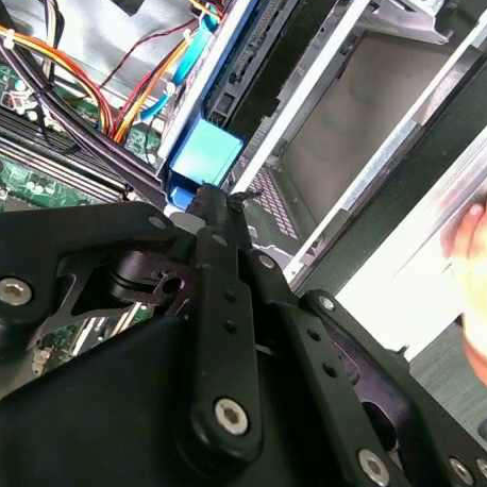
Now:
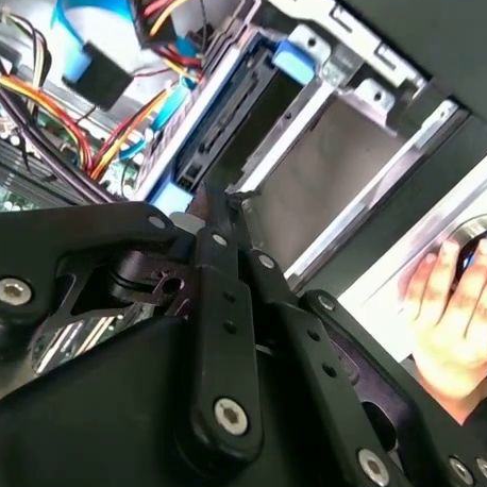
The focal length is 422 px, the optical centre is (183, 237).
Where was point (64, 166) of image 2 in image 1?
[85, 131]
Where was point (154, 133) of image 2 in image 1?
[176, 87]
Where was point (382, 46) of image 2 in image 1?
out of view
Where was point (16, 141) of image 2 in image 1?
[34, 117]
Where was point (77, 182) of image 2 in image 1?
[99, 146]
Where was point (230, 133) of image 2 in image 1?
[262, 57]
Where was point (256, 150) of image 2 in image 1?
[292, 73]
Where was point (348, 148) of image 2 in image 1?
[384, 82]
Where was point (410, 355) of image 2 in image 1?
[459, 317]
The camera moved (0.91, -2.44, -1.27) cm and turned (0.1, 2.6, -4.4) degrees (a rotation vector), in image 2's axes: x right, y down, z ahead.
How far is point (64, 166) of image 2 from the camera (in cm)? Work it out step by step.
In image 1: (85, 131)
Lens distortion: small
Without the rotation = (85, 131) rotated by (-0.1, -2.6, 4.4) degrees = (73, 123)
Parallax in y = 123 − 166 = -43 px
Pixels from centre = 123 − 237 = -114 px
Depth = (focal length × move down − pixels from centre × move ahead) / parallax = (422 × (-2.44) − (-114) × (-1.27)) / (-43) = (-1029.68 − 144.78) / (-43) = -1174.46 / (-43) = 27.3 cm
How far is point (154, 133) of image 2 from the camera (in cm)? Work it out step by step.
In image 1: (176, 87)
Lens distortion: small
Without the rotation = (176, 87) rotated by (-0.1, -2.6, 4.4) degrees = (168, 87)
Parallax in y = 87 − 133 = -46 px
Pixels from centre = 87 − 237 = -150 px
Depth = (focal length × move down − pixels from centre × move ahead) / parallax = (422 × (-2.44) − (-150) × (-1.27)) / (-46) = (-1029.68 − 190.5) / (-46) = -1220.18 / (-46) = 26.5 cm
